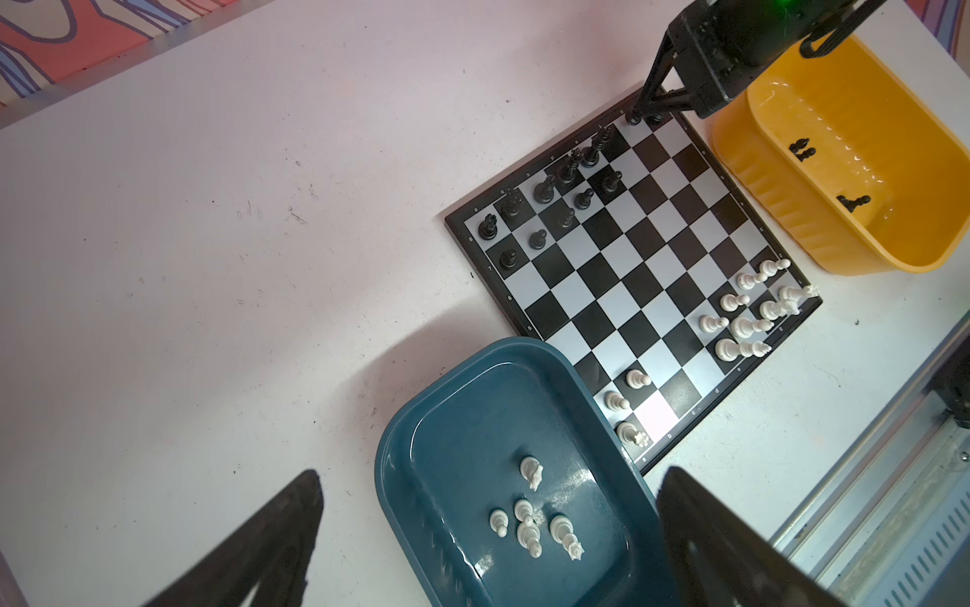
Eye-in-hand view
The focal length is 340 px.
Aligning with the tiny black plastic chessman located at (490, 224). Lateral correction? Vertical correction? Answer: right by 0.7 centimetres; up by 0.6 centimetres
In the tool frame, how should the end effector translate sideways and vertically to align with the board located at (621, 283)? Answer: right by 13.5 centimetres; down by 4.8 centimetres
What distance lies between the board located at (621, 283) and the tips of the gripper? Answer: roughly 27.8 centimetres
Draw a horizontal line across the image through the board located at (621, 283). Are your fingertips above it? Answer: no
